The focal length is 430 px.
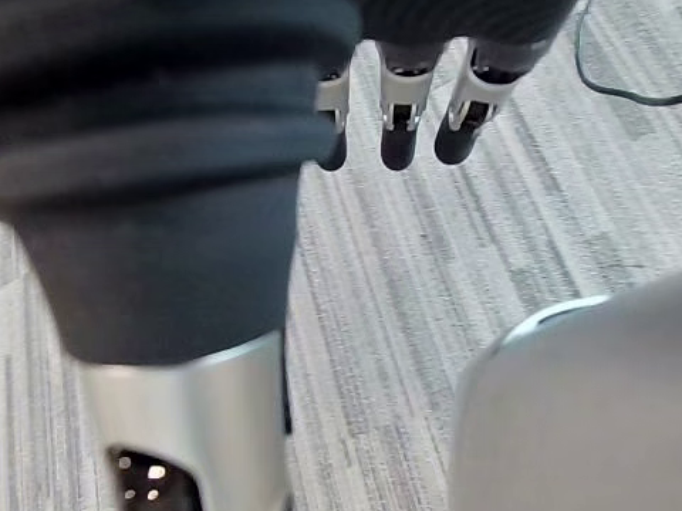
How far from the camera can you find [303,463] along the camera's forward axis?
63.3cm

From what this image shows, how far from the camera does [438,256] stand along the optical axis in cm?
64.2

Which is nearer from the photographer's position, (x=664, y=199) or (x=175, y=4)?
(x=175, y=4)

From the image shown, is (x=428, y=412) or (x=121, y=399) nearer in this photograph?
(x=121, y=399)

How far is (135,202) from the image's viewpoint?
1.83 inches

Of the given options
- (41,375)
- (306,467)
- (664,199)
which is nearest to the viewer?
(664,199)

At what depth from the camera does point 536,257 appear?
59.0cm

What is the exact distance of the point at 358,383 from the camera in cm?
63.4

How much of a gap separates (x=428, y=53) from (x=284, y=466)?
0.101m

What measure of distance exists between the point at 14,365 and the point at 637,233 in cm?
122.0

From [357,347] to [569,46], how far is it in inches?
21.85

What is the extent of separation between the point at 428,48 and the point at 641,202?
1.912 ft

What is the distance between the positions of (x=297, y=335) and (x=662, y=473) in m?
0.573

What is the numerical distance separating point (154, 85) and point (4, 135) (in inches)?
1.23

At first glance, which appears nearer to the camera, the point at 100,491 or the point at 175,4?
the point at 175,4

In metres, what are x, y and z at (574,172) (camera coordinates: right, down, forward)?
(0.321, -0.115, 0.603)

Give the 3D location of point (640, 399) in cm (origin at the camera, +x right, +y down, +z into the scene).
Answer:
(11.8, 5.7, 17.1)

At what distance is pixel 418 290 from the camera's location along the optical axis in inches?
25.16

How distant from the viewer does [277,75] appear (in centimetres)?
5.1

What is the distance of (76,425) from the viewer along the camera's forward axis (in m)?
0.834

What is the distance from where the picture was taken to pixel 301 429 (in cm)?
64.8

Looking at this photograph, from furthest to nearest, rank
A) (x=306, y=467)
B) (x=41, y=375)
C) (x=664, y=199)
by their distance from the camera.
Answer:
(x=41, y=375) > (x=306, y=467) > (x=664, y=199)

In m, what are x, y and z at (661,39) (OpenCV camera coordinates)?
(0.449, -0.304, 0.615)
